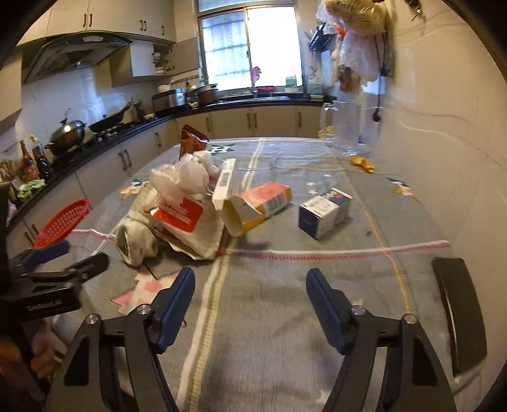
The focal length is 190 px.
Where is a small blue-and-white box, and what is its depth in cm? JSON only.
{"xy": [325, 214], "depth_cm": 21.7}
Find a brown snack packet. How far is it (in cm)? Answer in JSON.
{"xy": [192, 143], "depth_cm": 24.4}
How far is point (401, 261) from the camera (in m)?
0.18
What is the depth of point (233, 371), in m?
0.12
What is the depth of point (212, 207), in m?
0.23
